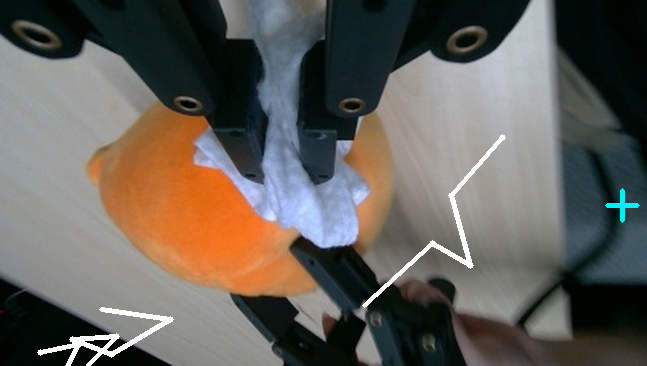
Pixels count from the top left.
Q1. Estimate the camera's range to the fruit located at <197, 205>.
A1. Roughly 112mm.

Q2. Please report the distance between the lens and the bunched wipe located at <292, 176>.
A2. Roughly 90mm.

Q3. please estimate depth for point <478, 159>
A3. Roughly 215mm.

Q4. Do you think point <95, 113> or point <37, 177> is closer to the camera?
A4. Point <95, 113>.

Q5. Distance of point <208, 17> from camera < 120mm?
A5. Yep.

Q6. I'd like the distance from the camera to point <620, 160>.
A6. Roughly 993mm.

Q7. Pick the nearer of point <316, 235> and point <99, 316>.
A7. Point <316, 235>.

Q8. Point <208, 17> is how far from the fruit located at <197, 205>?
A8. Roughly 65mm.

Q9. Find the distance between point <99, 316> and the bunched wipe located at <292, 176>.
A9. Roughly 521mm.

